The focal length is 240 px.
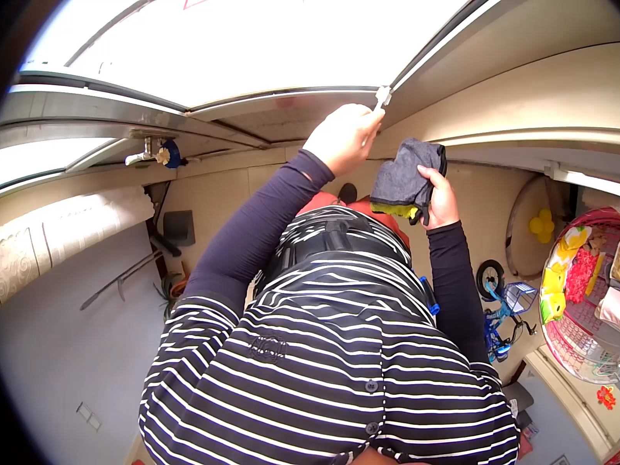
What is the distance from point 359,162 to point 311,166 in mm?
71

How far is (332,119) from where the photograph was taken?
0.318m

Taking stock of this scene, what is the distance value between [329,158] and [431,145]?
0.227 metres

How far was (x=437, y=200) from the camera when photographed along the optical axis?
35.6 centimetres

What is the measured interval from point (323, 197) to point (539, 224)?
1836 mm

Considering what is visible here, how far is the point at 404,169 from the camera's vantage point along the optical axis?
389 mm

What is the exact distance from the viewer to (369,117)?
31.1cm

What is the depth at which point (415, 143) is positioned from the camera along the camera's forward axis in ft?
1.325

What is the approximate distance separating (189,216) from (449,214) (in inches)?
57.71

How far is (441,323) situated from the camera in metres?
0.374

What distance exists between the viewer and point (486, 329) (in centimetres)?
131.8

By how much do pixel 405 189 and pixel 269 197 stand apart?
233 millimetres

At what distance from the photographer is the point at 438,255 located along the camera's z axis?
37.1cm

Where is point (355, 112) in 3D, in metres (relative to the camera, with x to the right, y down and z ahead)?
(0.061, -0.176, 0.311)

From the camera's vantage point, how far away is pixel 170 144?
0.570 m

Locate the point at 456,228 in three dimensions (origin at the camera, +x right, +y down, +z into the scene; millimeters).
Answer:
(245, -8, 347)

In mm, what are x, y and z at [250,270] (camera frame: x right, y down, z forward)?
(-90, 56, 346)
